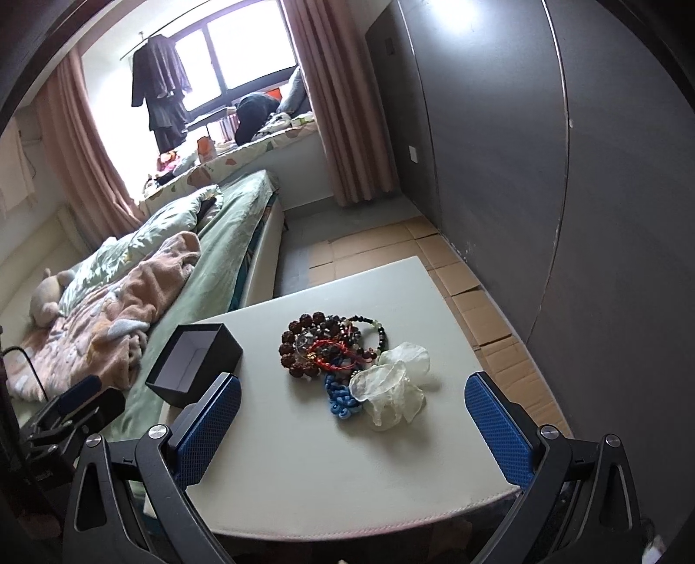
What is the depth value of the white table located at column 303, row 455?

approximately 23.5 cm

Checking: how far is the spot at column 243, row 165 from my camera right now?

approximately 152.9 cm

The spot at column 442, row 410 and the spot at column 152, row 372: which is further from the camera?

the spot at column 152, row 372

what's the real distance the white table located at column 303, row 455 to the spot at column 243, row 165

approximately 179.9 cm

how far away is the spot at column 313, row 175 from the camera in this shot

approximately 166.1 cm

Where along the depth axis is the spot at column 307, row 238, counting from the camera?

approximately 158.2 cm

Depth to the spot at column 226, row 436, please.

approximately 26.5 cm

